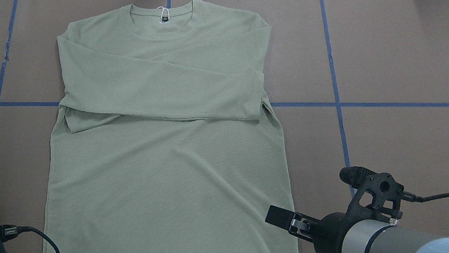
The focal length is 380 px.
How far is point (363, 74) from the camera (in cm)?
93.3
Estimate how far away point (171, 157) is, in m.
0.847
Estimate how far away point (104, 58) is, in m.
0.934
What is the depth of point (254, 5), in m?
1.005
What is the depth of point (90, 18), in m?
0.976
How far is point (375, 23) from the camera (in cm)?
98.2
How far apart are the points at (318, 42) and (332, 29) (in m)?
0.051
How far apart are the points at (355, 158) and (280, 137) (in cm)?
17.2
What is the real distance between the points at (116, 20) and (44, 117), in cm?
30.7
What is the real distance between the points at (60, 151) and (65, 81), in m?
0.173
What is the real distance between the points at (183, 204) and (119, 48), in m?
0.420
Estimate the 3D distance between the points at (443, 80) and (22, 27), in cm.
105.2
